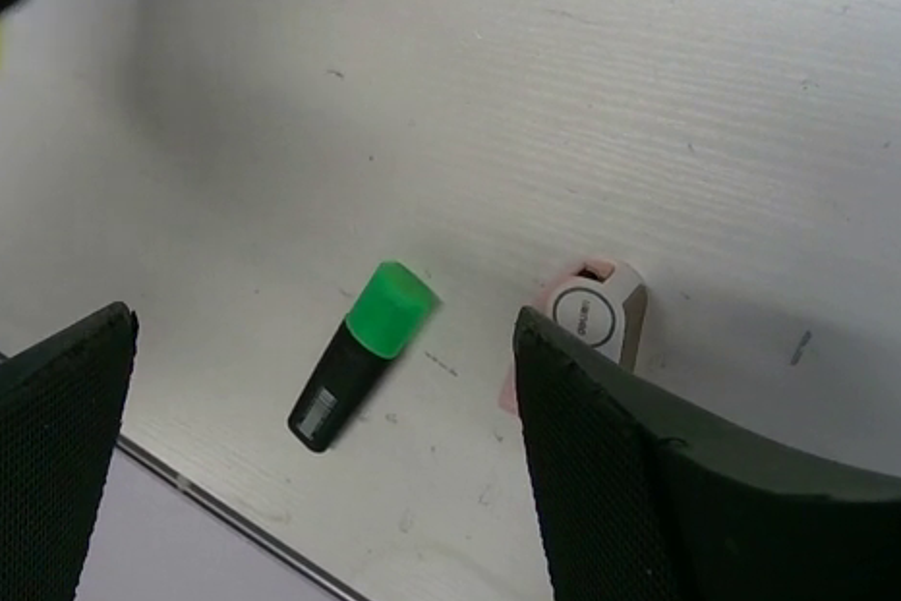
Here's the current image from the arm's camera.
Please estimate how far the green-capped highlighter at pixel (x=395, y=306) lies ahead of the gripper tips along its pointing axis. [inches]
3.4 inches
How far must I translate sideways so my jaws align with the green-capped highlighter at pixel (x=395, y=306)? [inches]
0.9 inches to the right
